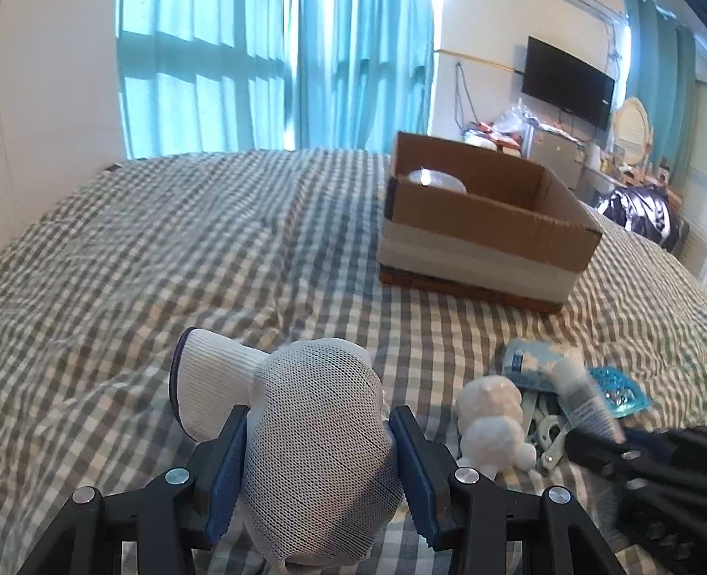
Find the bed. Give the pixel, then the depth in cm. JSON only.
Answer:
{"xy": [173, 263], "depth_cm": 28.9}

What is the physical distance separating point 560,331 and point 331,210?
1.009 ft

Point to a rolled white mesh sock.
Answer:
(317, 445)

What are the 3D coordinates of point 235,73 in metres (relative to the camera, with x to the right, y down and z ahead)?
(-0.455, -0.920, 1.106)

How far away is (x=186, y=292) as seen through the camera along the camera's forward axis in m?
0.26

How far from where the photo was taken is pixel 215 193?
0.45 meters

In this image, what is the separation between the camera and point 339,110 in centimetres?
202.4

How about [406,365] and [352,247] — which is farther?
[352,247]

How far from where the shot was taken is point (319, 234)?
14.63 inches

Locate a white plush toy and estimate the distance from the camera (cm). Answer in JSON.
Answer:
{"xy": [491, 429], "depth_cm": 17.9}

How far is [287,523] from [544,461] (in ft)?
0.60

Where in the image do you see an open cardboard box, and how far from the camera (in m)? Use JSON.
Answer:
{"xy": [483, 241], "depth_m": 0.276}

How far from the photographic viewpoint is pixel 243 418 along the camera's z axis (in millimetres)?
97

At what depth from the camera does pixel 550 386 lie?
215mm

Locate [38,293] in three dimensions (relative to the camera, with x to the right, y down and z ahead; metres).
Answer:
(-0.378, -0.010, 0.263)

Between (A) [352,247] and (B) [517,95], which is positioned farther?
(B) [517,95]

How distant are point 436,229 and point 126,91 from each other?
33.38 inches

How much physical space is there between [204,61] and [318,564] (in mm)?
1321

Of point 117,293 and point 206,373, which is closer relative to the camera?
point 206,373

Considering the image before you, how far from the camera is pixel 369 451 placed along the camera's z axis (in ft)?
0.30

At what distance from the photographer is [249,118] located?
128.9 centimetres
